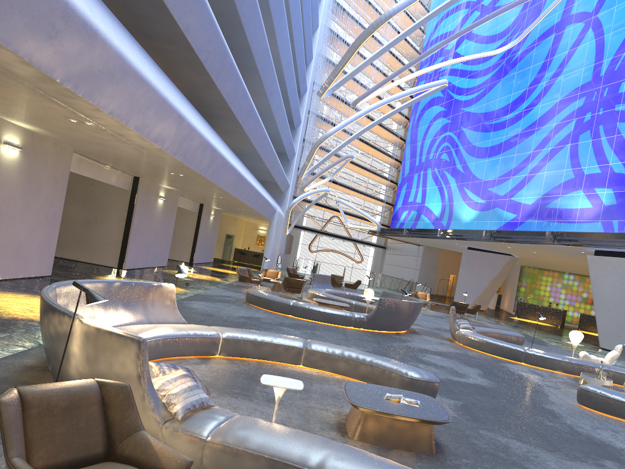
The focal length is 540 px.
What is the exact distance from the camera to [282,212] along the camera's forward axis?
138 ft

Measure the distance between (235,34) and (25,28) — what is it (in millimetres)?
14960

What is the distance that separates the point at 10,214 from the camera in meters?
12.0

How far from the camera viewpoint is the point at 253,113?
20408mm

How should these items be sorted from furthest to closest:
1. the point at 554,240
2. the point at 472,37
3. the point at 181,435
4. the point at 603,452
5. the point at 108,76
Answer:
the point at 472,37, the point at 554,240, the point at 108,76, the point at 603,452, the point at 181,435

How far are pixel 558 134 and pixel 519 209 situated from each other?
4.34 metres

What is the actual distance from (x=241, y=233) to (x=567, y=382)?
118 ft

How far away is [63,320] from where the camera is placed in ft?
15.5

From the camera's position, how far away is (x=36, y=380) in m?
5.79

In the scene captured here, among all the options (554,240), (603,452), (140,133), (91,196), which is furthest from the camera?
(554,240)

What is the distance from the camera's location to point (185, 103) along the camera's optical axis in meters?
12.6

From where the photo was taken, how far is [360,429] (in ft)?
18.9

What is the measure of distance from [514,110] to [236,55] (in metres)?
17.6

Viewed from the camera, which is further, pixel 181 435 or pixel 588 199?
pixel 588 199

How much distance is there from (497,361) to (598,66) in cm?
1907

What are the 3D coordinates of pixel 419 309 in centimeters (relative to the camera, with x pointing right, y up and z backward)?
(316, -167, -1604)

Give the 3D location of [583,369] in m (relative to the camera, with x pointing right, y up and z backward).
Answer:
(6.65, -2.86, -13.27)

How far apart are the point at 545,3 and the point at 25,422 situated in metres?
34.5

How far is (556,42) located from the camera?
28999mm

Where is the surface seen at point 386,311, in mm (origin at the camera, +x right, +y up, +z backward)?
(2045, -1602, -14916)

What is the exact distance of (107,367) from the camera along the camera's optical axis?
434cm

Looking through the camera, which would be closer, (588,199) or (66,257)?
(66,257)

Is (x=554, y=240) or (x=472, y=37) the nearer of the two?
(x=554, y=240)
